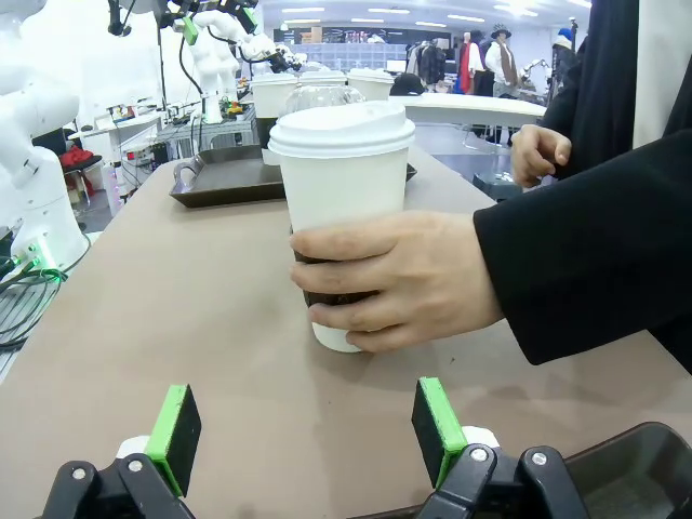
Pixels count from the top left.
Question: How broad is the cup seen at (x=342, y=154)? Answer in a sentence.
Answer: For the cup seen at (x=342, y=154), the width is 7.5 centimeters.

